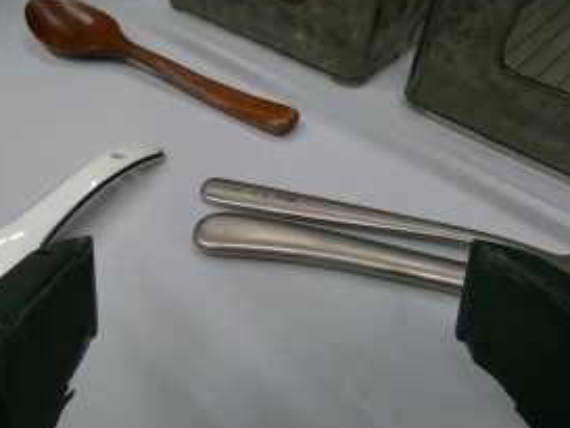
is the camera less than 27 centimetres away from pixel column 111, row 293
yes
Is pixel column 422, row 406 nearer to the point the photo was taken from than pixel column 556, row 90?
yes
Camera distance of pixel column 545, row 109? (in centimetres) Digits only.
18.1
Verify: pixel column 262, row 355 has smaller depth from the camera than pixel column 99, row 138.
yes
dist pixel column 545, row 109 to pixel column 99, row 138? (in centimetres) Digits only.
18.1
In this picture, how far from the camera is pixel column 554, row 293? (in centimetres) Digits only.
7.2
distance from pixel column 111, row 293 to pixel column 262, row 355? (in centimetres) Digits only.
5.5
